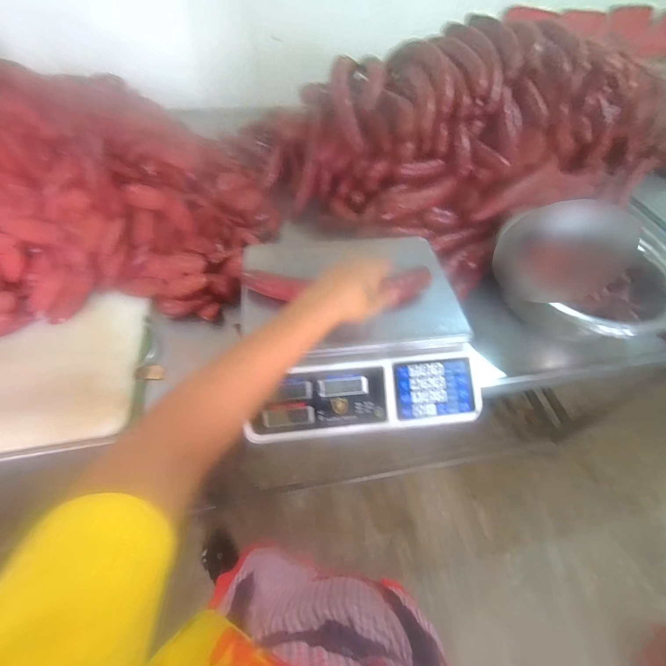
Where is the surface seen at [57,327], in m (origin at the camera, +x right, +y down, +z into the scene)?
(-0.457, -0.010, 0.545)

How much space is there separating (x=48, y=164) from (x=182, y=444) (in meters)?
0.614

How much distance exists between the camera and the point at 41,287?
0.566 m

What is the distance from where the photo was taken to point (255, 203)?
74.9 centimetres

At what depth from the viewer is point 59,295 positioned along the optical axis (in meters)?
0.563

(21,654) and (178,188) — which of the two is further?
(178,188)

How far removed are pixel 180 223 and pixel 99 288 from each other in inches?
7.09

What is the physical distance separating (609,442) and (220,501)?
152.3 cm

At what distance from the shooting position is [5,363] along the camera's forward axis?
20.35 inches

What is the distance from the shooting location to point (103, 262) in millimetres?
573

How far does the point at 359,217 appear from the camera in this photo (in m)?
0.663

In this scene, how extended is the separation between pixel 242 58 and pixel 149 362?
2.413 m

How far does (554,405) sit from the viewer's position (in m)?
1.264

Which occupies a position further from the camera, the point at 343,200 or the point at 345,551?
the point at 345,551

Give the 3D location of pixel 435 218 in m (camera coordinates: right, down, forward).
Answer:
(0.205, -0.231, 0.659)

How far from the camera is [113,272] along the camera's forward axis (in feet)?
1.882

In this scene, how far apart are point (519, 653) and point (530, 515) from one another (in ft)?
1.360

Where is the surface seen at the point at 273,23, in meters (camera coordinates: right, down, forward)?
(-0.363, -1.885, 2.001)

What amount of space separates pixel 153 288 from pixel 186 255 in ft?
0.277

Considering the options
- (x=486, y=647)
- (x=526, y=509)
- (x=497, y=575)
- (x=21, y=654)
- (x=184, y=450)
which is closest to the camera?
(x=21, y=654)

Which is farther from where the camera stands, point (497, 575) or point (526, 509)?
point (526, 509)

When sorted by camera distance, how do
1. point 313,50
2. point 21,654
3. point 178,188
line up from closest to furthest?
point 21,654 < point 178,188 < point 313,50

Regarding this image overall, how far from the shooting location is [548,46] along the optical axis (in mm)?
683
